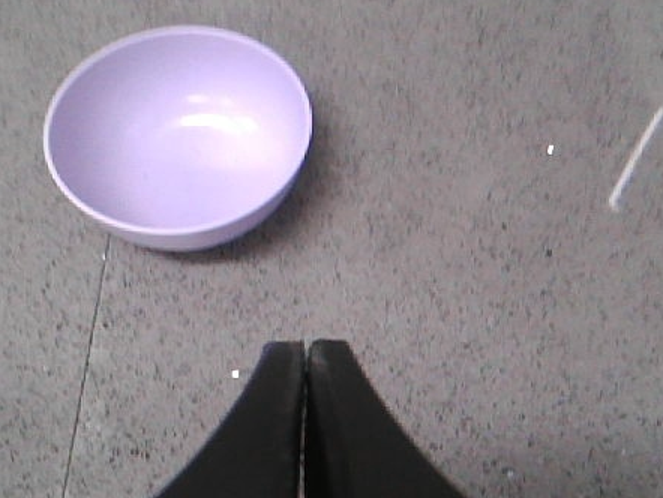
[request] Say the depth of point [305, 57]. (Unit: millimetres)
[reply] 469
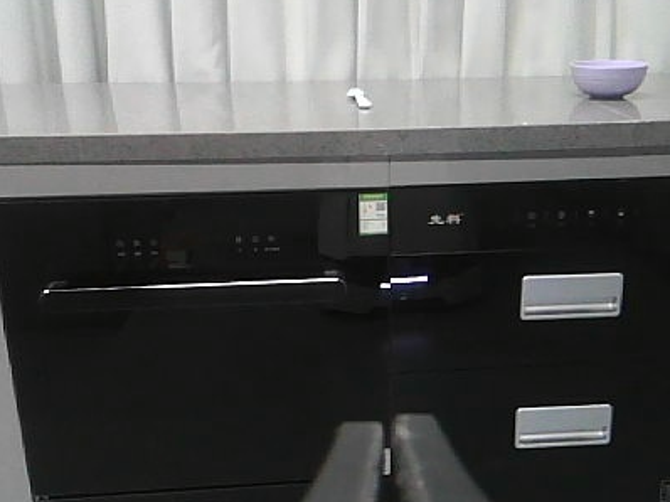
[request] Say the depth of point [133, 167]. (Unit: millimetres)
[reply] 1225
